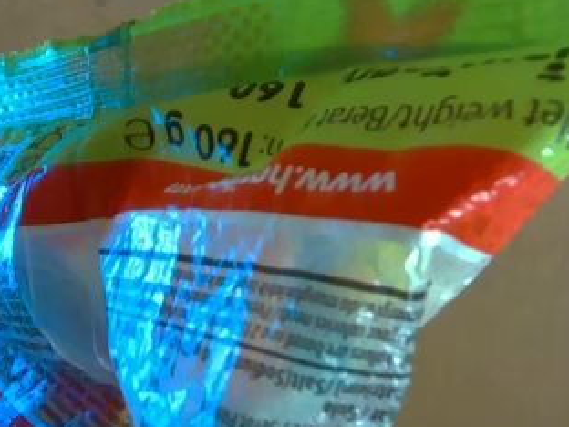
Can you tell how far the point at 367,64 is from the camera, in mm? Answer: about 78 mm
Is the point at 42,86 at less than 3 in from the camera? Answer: no
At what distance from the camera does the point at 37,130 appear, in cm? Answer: about 9.6 cm
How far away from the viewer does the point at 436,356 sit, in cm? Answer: about 49.4 cm
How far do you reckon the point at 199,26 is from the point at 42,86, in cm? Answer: about 3.0 cm
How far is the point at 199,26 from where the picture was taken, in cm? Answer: about 8.4 cm
